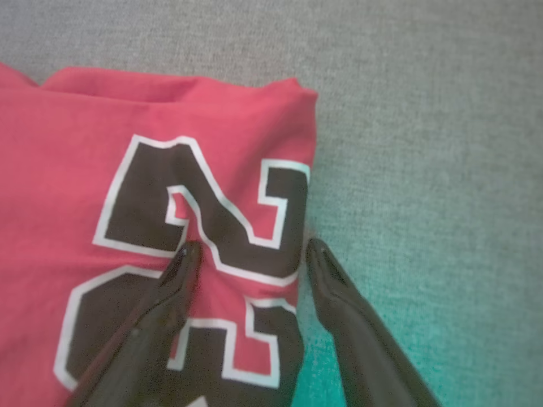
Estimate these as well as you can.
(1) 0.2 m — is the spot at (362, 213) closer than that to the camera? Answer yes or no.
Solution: Yes
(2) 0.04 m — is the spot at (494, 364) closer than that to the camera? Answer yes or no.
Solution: No
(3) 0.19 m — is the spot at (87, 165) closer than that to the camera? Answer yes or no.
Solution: Yes
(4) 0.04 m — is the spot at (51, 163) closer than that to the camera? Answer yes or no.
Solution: No
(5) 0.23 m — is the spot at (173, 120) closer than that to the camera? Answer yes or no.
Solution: Yes
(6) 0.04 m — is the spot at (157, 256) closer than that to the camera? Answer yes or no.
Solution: No
